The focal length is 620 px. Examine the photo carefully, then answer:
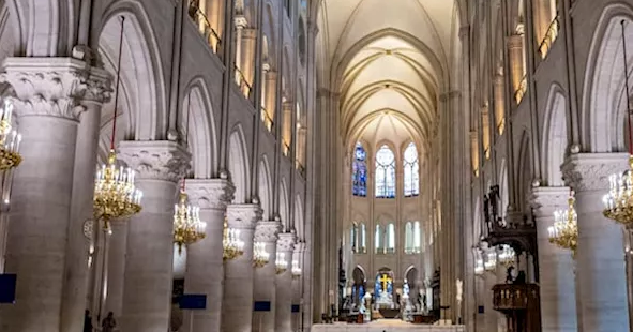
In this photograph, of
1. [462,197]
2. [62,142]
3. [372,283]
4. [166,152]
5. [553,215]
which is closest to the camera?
[62,142]

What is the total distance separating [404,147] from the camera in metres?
58.6

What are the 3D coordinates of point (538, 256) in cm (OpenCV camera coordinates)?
(550, 224, 1469)

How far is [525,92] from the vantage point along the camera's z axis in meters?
16.8

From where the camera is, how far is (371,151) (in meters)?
59.1

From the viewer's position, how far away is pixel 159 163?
39.2 ft

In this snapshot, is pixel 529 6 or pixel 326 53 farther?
pixel 326 53

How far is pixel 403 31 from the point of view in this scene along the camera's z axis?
1566 inches

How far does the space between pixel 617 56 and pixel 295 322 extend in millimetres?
19661

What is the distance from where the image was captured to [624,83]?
36.1 ft

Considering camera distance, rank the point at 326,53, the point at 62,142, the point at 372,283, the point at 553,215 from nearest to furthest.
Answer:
1. the point at 62,142
2. the point at 553,215
3. the point at 326,53
4. the point at 372,283

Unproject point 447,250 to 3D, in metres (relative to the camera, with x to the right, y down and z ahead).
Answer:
(8.11, 5.20, 37.13)

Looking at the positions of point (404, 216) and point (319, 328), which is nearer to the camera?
point (319, 328)

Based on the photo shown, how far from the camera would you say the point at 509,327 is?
17.6 meters

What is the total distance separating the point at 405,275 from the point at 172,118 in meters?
45.3

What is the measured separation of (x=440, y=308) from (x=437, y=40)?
55.6ft

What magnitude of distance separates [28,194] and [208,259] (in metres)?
7.01

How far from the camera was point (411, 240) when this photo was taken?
56.3 m

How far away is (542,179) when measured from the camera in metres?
14.7

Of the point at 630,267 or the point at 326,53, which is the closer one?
the point at 630,267

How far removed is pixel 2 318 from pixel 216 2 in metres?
10.2

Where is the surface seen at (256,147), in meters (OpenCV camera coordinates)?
(-1.72, -0.51, 18.85)

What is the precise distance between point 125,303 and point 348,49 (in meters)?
30.0
